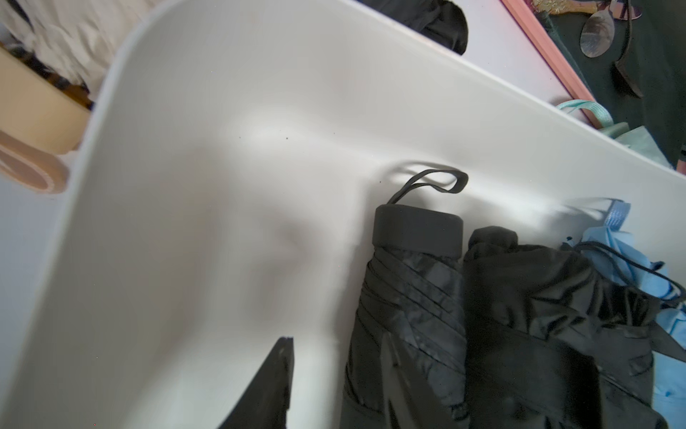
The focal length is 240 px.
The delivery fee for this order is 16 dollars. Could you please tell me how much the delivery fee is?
16 dollars
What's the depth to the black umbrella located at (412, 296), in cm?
12.3 centimetres
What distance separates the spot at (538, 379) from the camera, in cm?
11.6 centimetres
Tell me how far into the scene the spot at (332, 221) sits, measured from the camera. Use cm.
15.0 centimetres
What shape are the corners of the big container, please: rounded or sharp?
Rounded
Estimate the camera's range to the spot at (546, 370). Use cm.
11.6 centimetres
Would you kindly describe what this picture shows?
A gripper reaches into a white bin holding a folded black umbrella, with a bundle of black fabric and some light blue material beside it.
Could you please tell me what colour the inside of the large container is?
White
